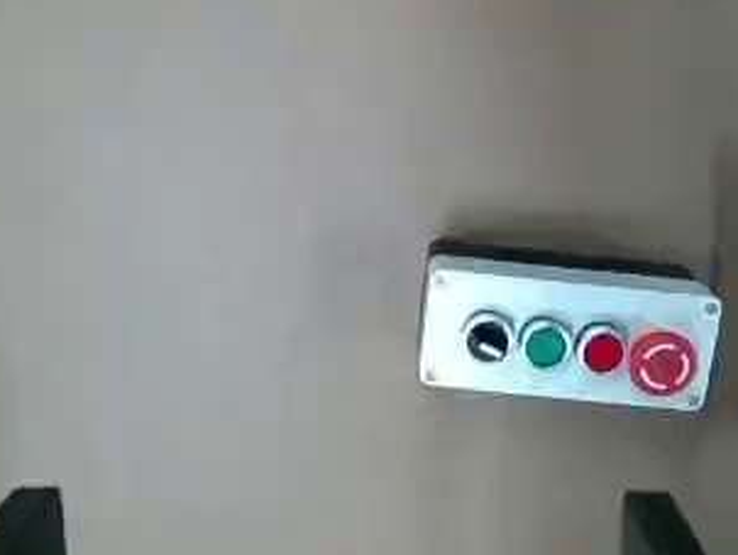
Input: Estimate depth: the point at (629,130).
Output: 58.3 centimeters
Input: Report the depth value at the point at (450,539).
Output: 66.6 centimeters
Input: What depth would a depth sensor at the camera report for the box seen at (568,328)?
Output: 54.7 centimeters
